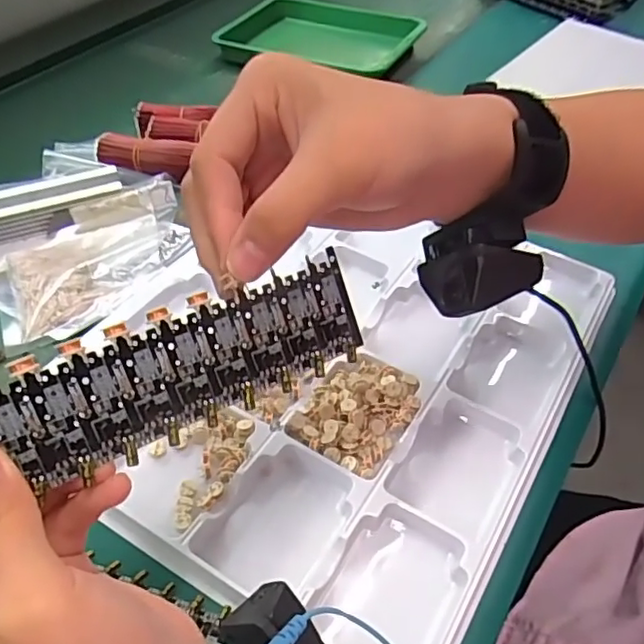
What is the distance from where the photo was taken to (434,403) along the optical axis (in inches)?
14.82

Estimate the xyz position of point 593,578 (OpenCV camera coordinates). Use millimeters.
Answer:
(202, 197, 449)

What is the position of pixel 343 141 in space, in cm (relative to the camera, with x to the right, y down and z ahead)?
(0.6, -5.8, 21.2)

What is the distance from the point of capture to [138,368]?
20.4cm

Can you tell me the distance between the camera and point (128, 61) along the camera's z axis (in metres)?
0.740

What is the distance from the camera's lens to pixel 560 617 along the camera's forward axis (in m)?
0.425

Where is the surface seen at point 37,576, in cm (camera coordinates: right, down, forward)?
(-7.8, 7.0, 15.2)

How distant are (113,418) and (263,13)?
2.454 ft

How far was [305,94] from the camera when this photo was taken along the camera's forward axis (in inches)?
8.72

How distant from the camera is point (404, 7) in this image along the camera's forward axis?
1146 mm

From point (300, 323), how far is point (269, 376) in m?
0.024

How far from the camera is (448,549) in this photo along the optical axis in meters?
0.316

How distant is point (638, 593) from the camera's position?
38.5cm

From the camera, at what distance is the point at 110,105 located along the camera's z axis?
0.730 m
